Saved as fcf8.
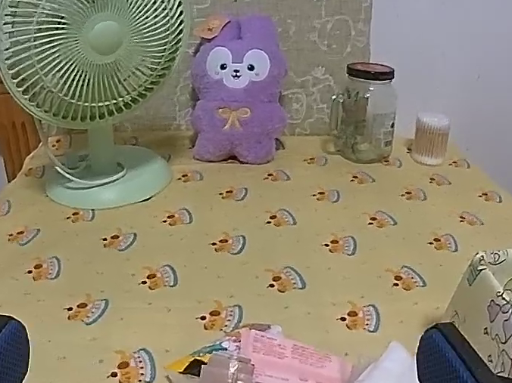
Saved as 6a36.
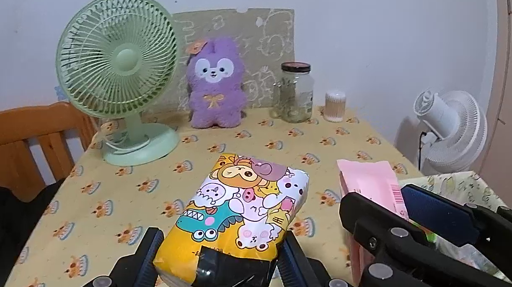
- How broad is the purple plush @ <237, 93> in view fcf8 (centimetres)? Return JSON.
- {"value_cm": 12}
